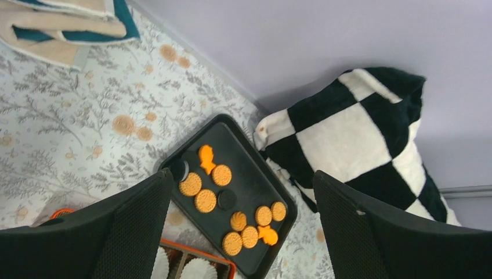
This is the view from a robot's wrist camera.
The side offset from the fingertips to the orange fish at (205,152) works out to 9.0 cm left.
Measured along the approach axis, the fingertips are short of the orange fish at (205,152) by 25.3 cm.
